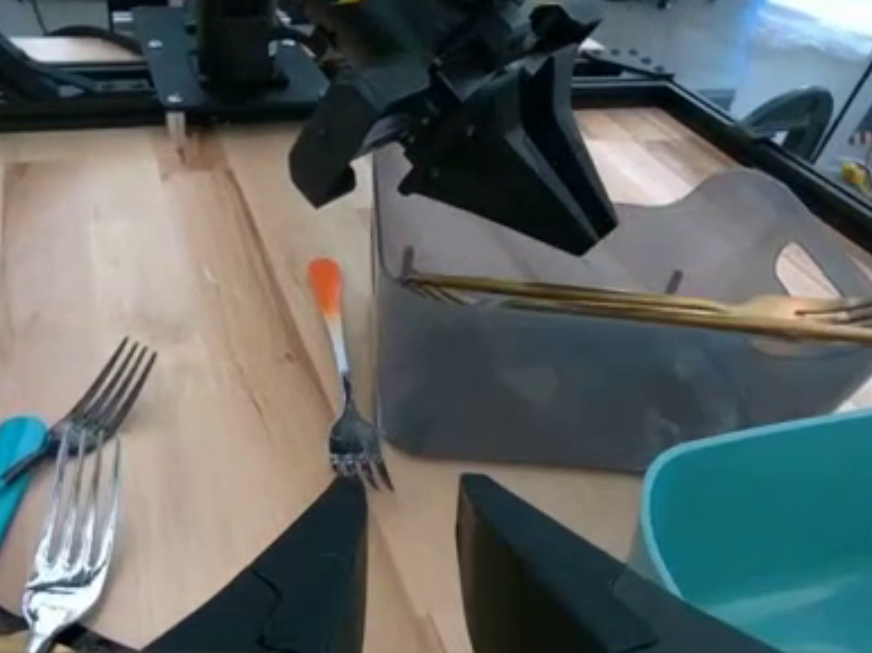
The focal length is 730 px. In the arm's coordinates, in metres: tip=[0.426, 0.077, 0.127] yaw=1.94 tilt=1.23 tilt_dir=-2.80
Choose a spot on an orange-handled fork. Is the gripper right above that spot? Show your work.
Orange-handled fork: at (353, 437)
Where the gripper would land: below the picture
Gap right in the picture ≈ 0.000 m
Gap up in the picture ≈ 0.146 m
Picture right, in the arm's axes = (cos(yaw), sin(yaw)) = (cos(1.94), sin(1.94)) = (-0.361, 0.933)
Picture up, in the arm's axes = (-sin(yaw), cos(yaw)) = (-0.933, -0.361)
Move = gap right · picture right + gap up · picture up = 0.000 · (-0.361, 0.933) + 0.146 · (-0.933, -0.361) = (-0.136, -0.053) m
Goal = tip + move = (0.426, 0.077) + (-0.136, -0.053) = (0.290, 0.024) m
Length of the move = √((-0.136)² + (-0.053)²) = 0.146 m
Lined up (within 0.02 m)? 0.146 ≥ 0.02, so no
